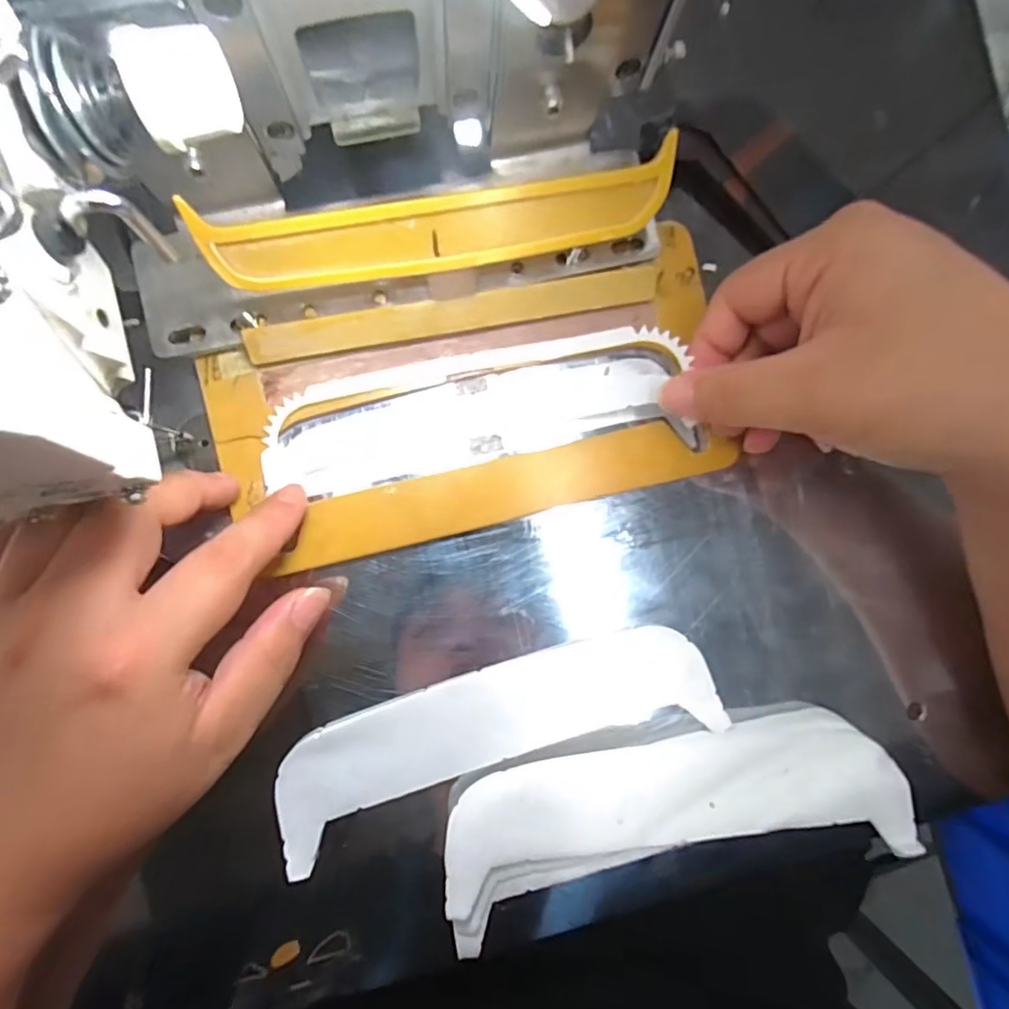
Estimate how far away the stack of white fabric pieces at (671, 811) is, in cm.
24.7
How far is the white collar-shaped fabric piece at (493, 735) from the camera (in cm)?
25.3
